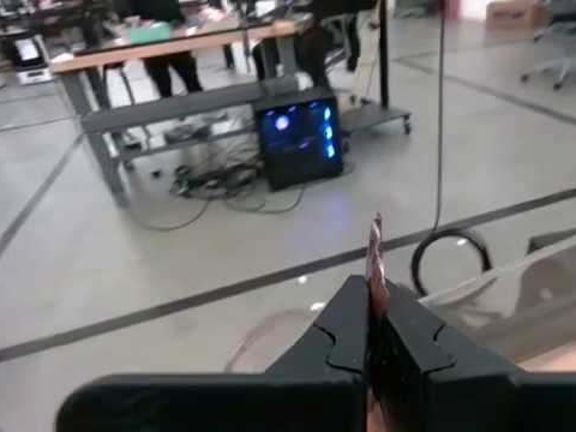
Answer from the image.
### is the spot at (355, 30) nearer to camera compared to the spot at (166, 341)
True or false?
False.

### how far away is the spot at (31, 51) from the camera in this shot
558 centimeters.

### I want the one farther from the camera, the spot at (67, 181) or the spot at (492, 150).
The spot at (67, 181).

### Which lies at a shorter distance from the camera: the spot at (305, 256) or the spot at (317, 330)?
The spot at (317, 330).

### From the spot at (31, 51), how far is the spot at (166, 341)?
578 centimeters.

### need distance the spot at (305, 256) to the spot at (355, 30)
179 centimeters.

